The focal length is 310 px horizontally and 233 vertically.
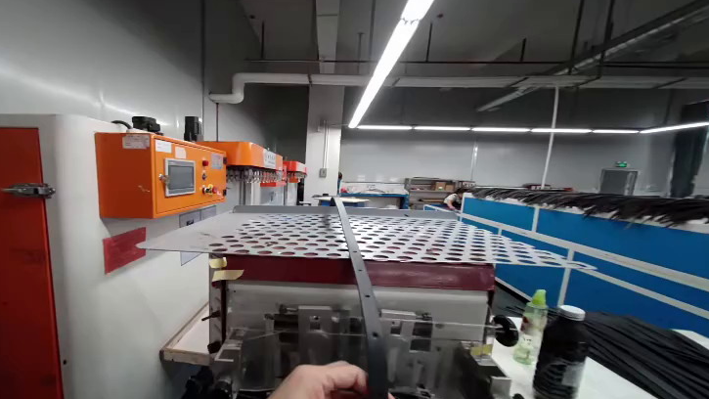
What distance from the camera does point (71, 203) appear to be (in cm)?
72.6

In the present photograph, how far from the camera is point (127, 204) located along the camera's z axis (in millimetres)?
773

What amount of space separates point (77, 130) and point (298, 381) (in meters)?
0.931

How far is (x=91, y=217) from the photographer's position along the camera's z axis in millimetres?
766

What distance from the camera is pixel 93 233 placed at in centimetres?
78.2

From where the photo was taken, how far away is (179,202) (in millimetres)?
949

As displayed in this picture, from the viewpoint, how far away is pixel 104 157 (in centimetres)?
76.0

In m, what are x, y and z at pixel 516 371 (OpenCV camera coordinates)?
(0.328, 0.475, 0.710)

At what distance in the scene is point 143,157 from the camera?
76.3cm

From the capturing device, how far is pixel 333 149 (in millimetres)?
7529

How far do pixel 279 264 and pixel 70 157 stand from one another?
30.25 inches

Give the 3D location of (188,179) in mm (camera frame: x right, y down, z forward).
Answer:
(-564, -90, 991)

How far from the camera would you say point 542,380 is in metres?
0.613

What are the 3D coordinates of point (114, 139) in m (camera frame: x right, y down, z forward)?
(-0.643, -0.215, 0.752)
